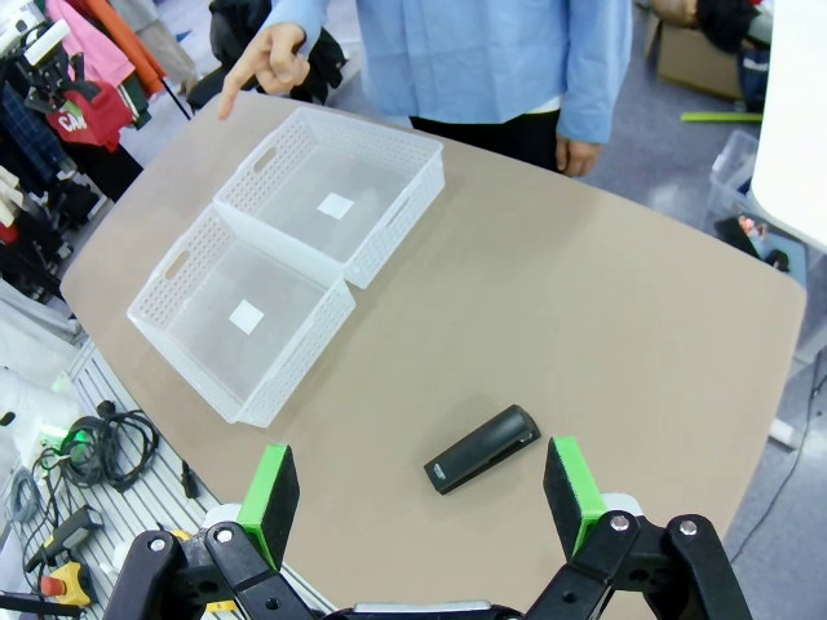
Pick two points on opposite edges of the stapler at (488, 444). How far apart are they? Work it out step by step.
Real span ≈ 11.5 cm
Edge pixels: (430, 480), (532, 418)
Apparent span = sqrt((532 - 430)^2 + (480 - 418)^2) = 119 px
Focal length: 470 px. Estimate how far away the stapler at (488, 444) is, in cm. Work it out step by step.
Distance = focal length * real span / apparent span = 470 * 11.5 / 119 = 45.4 cm
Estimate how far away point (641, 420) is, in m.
0.441
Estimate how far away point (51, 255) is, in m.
2.357
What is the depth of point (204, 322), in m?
0.645
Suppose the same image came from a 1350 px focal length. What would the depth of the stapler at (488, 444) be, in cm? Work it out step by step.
Distance = focal length * real span / apparent span = 1350 * 11.5 / 119 = 130.5 cm
